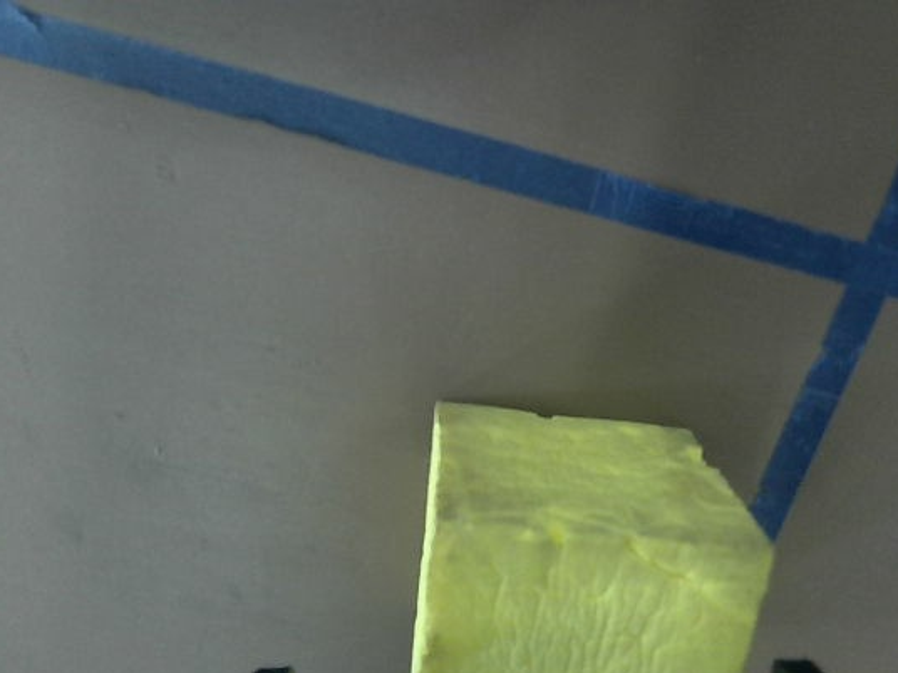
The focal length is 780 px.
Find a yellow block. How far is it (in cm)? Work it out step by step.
Location: (593, 561)
Edge pixels: (420, 593), (752, 624)
Size in pixels = sqrt((752 - 420)^2 + (624 - 593)^2) = 333 px
True size: about 5.8 cm
Distance from the camera = focal length * true size / size in pixels = 780 * 5.8 / 333 = 13.6 cm
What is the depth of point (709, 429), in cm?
18.7
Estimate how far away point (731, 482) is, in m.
0.191
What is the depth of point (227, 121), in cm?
16.5
